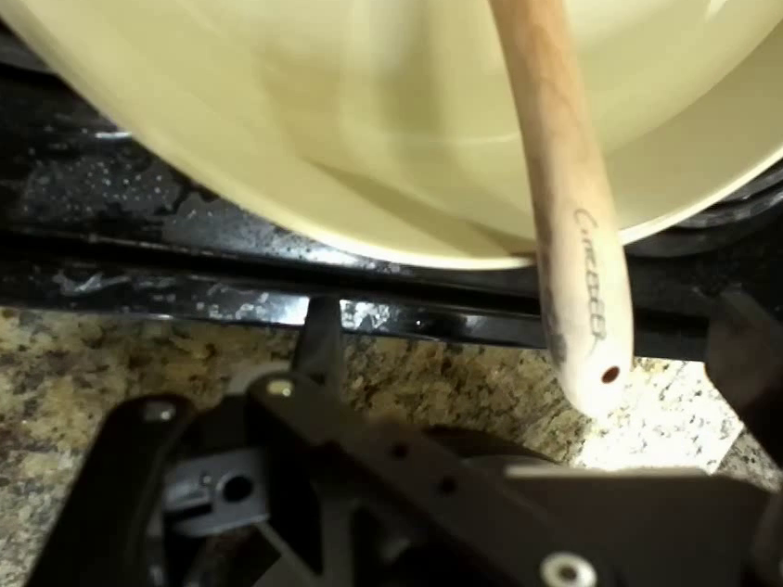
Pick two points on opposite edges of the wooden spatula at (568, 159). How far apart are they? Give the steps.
Physical size ≈ 1.7 cm
Edges: (527, 168), (600, 153)
Apparent size = √((600 − 527)² + (168 − 153)²) = 75 px
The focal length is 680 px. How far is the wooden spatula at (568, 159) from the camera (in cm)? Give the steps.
Distance from the camera = focal length × physical size / apparent size = 680 × 1.7 / 75 = 15.4 cm
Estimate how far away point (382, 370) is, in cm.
34.5
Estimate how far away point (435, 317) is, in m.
0.259
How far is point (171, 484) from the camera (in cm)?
9.6
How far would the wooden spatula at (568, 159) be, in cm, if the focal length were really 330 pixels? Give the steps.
Distance from the camera = focal length × physical size / apparent size = 330 × 1.7 / 75 = 7.5 cm
